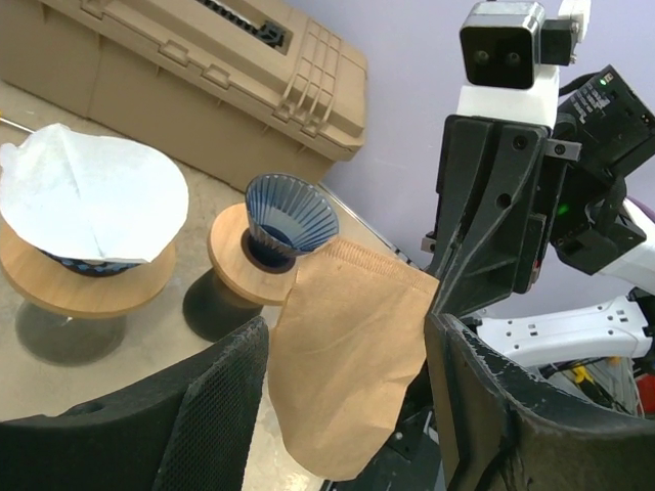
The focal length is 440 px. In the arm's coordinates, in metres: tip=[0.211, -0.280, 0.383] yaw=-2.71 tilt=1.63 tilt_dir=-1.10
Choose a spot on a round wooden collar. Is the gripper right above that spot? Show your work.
Round wooden collar: at (74, 296)
Where the gripper would land: (288, 386)
Gap right in the image ≈ -0.110 m
Gap up in the image ≈ 0.113 m
Image right, in the arm's axes = (cos(yaw), sin(yaw)) = (cos(-2.71), sin(-2.71)) = (-0.908, -0.418)
Image up, in the arm's axes = (-sin(yaw), cos(yaw)) = (0.418, -0.908)
Move = gap right × image right + gap up × image up = -0.110 × (-0.908, -0.418) + 0.113 × (0.418, -0.908) = (0.147, -0.057) m
Goal = tip + move = (0.211, -0.280) + (0.147, -0.057) = (0.358, -0.337) m
Distance to move = √(0.147² + (-0.057)²) = 0.158 m
Lined up (within 0.02 m)? 0.158 ≥ 0.02, so no
